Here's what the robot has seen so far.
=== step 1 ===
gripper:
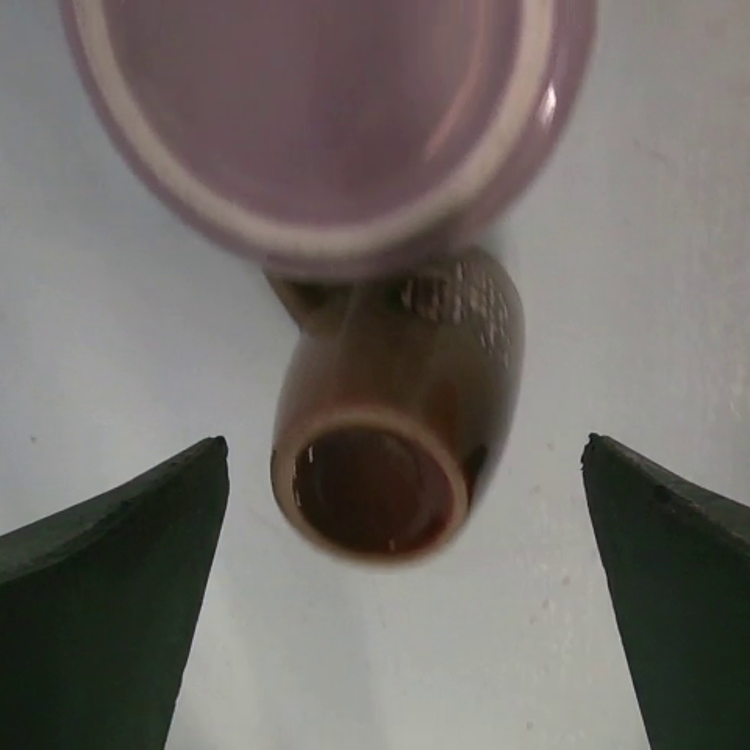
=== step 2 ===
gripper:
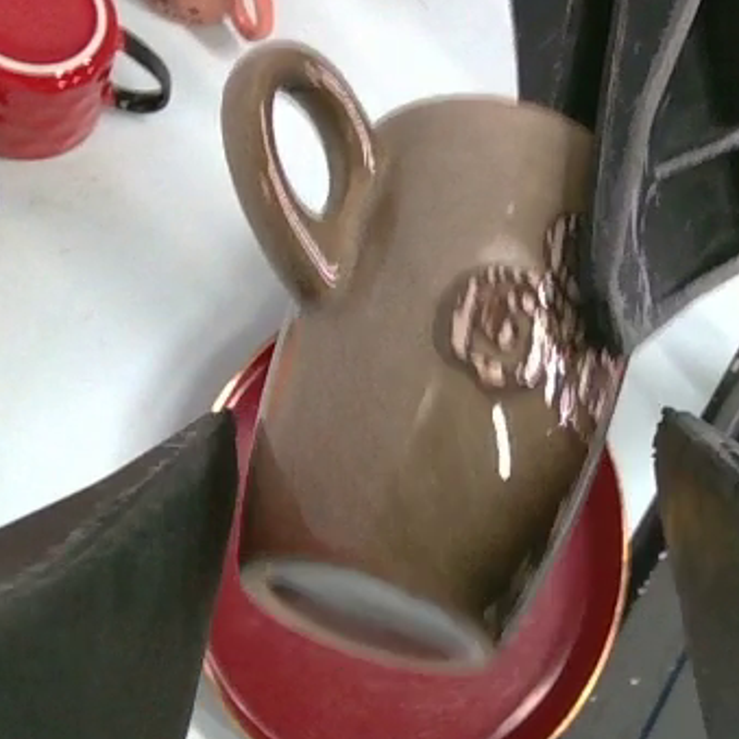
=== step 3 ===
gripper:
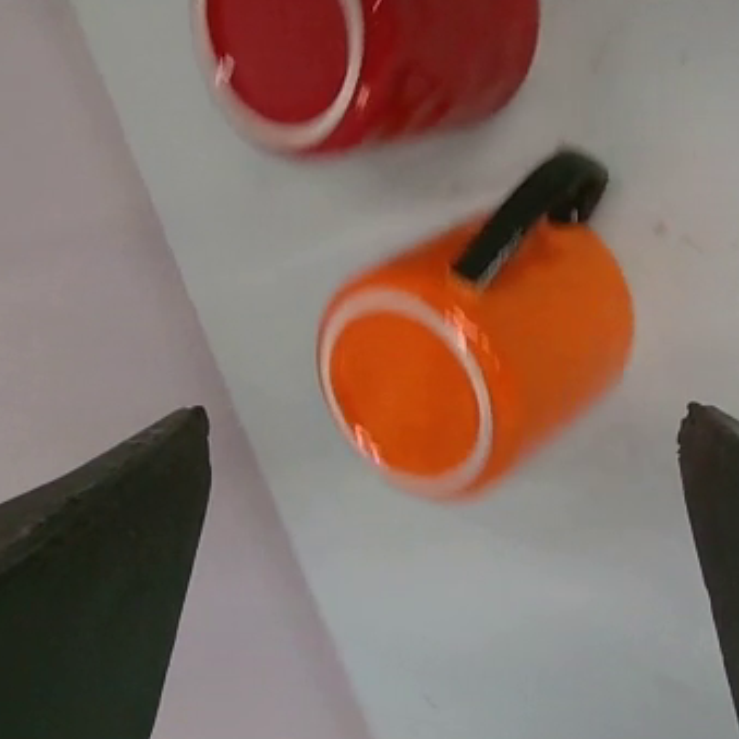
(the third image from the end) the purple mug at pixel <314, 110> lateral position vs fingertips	Left 0.013 meters.
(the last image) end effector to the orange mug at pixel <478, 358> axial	0.069 meters.
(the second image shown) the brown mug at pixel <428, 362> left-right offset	Left 0.002 meters.
